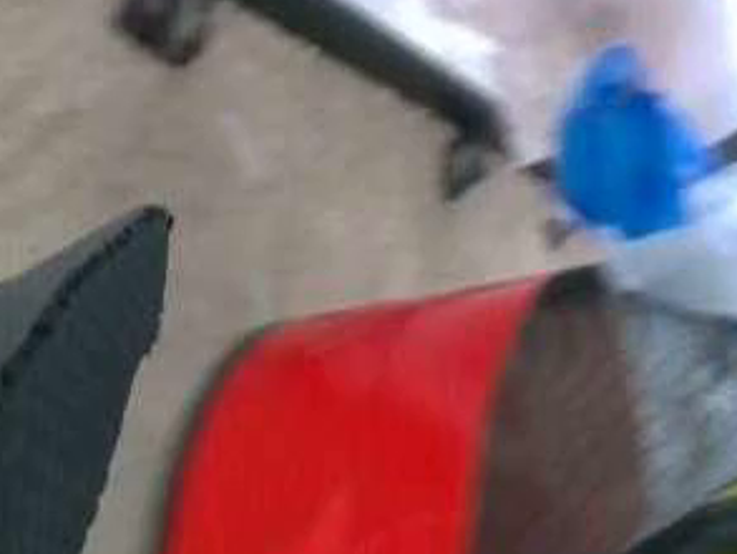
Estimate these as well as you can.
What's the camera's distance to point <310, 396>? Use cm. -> 32.2 centimetres
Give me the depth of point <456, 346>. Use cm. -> 28.4 centimetres
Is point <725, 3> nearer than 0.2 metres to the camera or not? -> no
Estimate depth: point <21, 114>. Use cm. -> 46.1 centimetres
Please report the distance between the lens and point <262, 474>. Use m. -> 0.322 metres
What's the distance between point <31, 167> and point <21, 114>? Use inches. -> 0.9 inches
